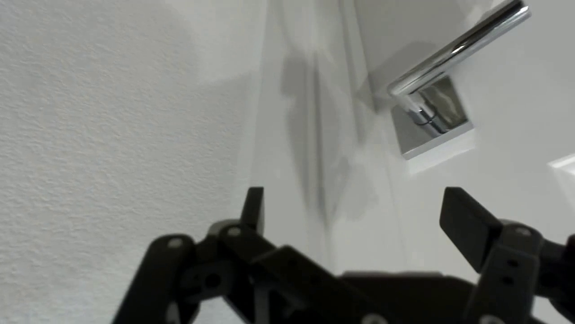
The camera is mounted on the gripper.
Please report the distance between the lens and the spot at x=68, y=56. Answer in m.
It's roughly 0.319 m from the lens.

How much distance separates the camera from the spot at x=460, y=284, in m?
Somewhere near 0.093 m.

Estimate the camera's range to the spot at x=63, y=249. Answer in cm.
It's about 26.1 cm away.

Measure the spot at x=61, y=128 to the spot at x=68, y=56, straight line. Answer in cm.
My estimate is 7.8 cm.

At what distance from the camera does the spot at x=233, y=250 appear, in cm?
I'd say 10.5 cm.

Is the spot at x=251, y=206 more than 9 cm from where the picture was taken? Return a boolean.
True

